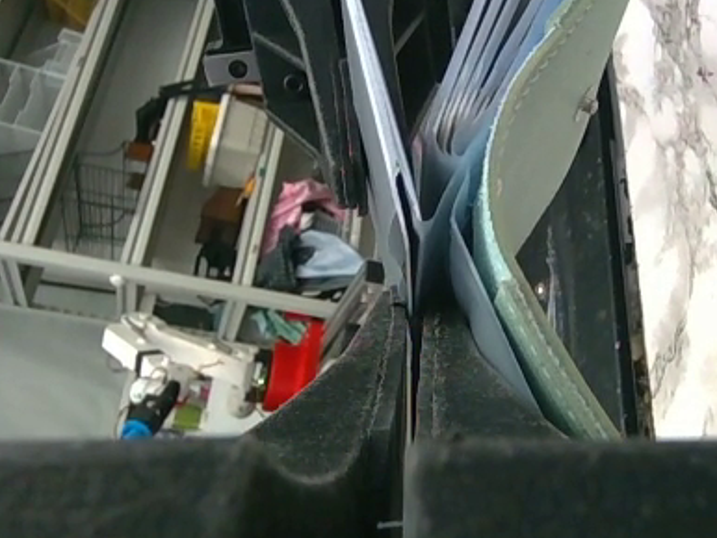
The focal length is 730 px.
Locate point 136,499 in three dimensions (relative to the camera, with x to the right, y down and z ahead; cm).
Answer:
(-1.0, 1.0, 3.4)

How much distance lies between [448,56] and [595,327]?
243 millimetres

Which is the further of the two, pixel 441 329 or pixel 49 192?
pixel 49 192

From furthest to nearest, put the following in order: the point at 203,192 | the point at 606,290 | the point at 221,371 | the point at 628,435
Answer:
1. the point at 203,192
2. the point at 221,371
3. the point at 606,290
4. the point at 628,435

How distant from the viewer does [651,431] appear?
1.134ft

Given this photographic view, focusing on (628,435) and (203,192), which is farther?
(203,192)

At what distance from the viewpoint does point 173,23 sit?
2773 millimetres

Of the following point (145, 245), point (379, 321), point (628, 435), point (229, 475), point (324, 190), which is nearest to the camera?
point (229, 475)

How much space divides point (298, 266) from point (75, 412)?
90.9cm

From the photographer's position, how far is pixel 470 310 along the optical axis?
0.12 metres

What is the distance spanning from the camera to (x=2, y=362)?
250.9 cm

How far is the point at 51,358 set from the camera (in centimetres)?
254.7

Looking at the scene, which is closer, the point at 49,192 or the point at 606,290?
the point at 606,290

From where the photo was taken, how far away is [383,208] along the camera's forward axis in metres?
0.15

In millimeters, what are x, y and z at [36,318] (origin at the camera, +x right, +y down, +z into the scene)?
(-1051, 155, 2563)

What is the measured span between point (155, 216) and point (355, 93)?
2.23 meters

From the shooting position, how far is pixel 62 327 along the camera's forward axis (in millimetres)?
2577

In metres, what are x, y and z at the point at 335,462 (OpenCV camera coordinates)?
(-0.002, 0.017, 0.068)

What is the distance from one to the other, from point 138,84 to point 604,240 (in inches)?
96.99

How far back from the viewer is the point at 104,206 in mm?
2483

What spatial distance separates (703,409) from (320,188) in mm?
2140

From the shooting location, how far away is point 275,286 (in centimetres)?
230.0

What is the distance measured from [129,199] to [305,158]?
1.941 ft
